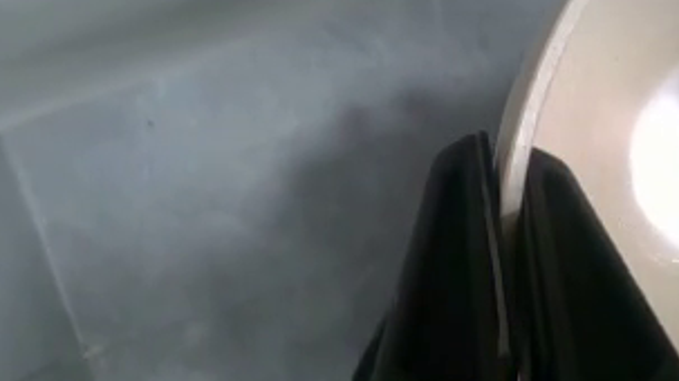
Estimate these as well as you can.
Compute the depth of point (x=330, y=135) in camera coordinates.
A: 309cm
B: 73cm
C: 150cm
Answer: B
What depth does the camera see point (x=28, y=245) at?
A: 73cm
B: 122cm
C: 336cm
D: 202cm
Answer: A
What distance is point (x=84, y=222) from the camera at?
A: 53cm
B: 38cm
C: 74cm
Answer: C
What depth would a depth sensor at the camera report for point (x=314, y=359)?
A: 38cm
B: 19cm
C: 76cm
Answer: C
